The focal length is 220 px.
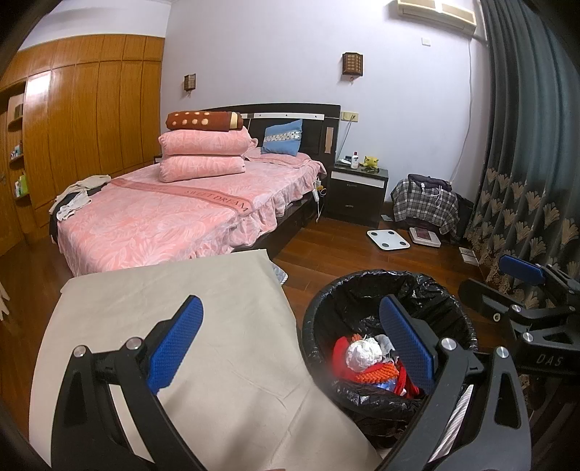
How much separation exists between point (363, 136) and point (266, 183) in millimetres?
1210

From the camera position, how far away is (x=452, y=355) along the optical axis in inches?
2.27

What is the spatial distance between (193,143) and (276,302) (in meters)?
1.258

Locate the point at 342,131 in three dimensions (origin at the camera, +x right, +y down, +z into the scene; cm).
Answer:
(50.0, -105.2, 198.0)

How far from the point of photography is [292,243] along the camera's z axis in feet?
5.270

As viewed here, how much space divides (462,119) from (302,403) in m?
2.398

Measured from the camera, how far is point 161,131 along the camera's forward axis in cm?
290.7

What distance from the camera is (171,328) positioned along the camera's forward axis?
0.075m

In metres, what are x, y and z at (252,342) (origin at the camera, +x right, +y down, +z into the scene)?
(-0.064, 0.171, 0.333)

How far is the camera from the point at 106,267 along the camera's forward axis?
529 mm

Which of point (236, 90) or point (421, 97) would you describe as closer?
point (421, 97)

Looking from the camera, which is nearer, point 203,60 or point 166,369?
point 166,369

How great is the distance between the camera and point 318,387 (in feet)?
0.855

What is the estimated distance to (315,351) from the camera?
0.305 m

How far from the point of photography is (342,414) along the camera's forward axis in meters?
0.225

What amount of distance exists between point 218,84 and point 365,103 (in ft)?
5.984

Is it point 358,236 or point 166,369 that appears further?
point 358,236
